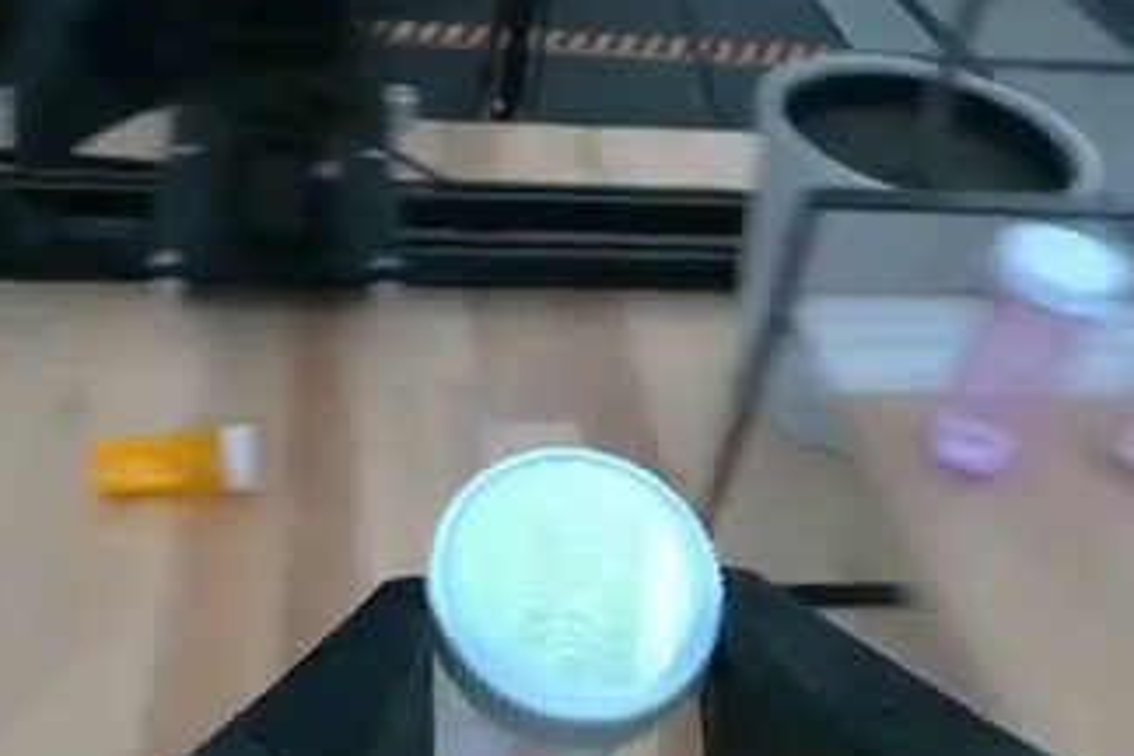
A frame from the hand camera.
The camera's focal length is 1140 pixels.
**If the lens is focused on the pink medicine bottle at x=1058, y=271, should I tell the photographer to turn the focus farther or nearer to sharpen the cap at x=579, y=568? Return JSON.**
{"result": "nearer"}

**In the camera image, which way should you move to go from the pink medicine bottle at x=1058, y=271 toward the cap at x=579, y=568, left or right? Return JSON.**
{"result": "left"}

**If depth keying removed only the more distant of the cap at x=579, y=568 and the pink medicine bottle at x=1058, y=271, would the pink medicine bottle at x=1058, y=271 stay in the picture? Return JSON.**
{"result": "no"}

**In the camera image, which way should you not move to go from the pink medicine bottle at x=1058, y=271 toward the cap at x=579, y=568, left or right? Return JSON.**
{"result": "right"}

